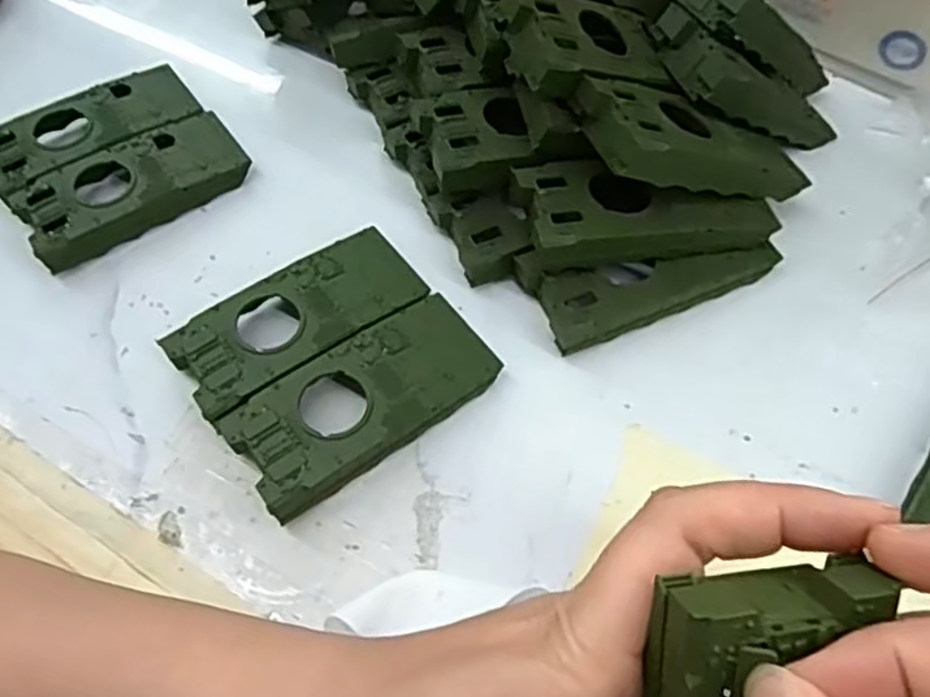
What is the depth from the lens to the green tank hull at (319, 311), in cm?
31.9
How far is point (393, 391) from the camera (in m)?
0.288
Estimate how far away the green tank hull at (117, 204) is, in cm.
36.4
